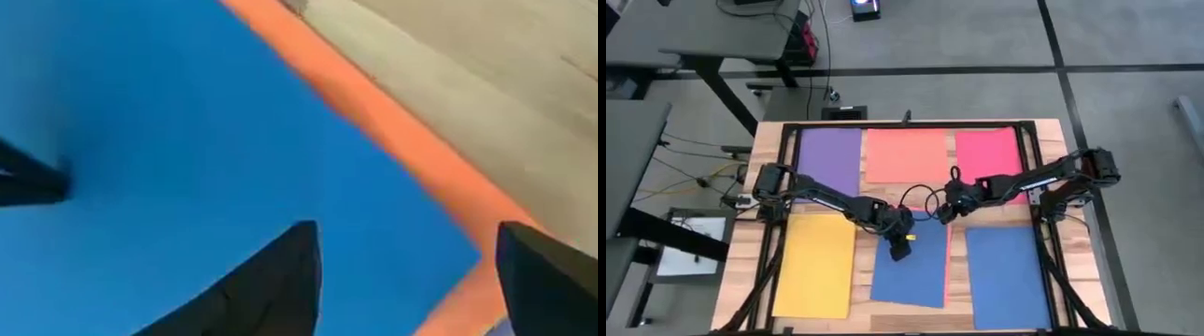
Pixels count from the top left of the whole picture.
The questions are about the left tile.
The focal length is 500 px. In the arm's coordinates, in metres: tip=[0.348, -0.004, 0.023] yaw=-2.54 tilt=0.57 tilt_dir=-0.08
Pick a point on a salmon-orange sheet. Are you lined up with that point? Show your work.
Salmon-orange sheet: pixel (388, 113)
Where the gripper would land: (461, 228)
Gap right in the picture ≈ -0.022 m
Gap up in the picture ≈ 0.032 m
Picture right, in the arm's axes = (cos(yaw), sin(yaw)) = (cos(-2.54), sin(-2.54)) = (-0.824, -0.566)
Picture up, in the arm's axes = (-sin(yaw), cos(yaw)) = (0.566, -0.824)
Move = gap right * picture right + gap up * picture up = -0.022 * (-0.824, -0.566) + 0.032 * (0.566, -0.824) = (0.036, -0.014) m
Goal = tip + move = (0.348, -0.004) + (0.036, -0.014) = (0.384, -0.018) m
Distance to move = sqrt(0.036^2 + (-0.014)^2) = 0.039 m
Lined up (within 0.02 m)? 0.039 >= 0.02, so no
